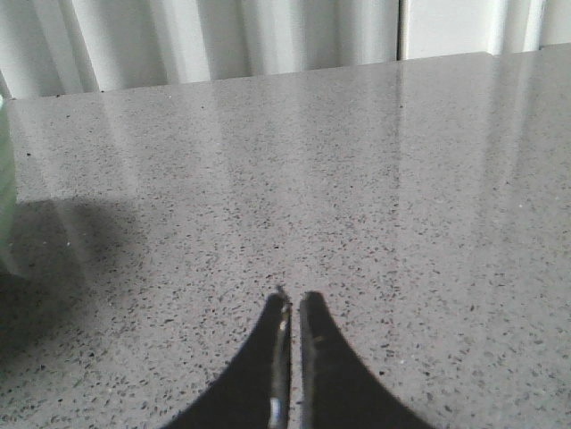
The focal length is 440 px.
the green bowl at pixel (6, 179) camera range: 22.5 cm
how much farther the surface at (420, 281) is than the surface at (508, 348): 4.0 cm
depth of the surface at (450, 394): 16.5 cm
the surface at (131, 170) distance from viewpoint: 37.9 cm
